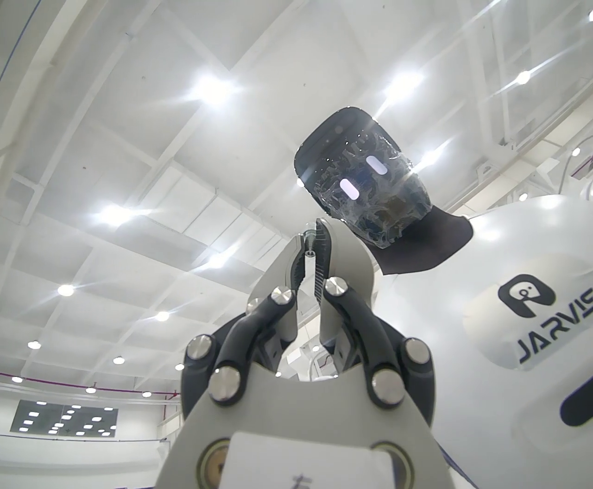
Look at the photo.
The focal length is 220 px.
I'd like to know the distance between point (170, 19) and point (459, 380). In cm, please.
414
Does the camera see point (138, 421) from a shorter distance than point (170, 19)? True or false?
False.
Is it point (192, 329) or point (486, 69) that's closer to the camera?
point (486, 69)
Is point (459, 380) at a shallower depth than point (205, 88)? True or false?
True.
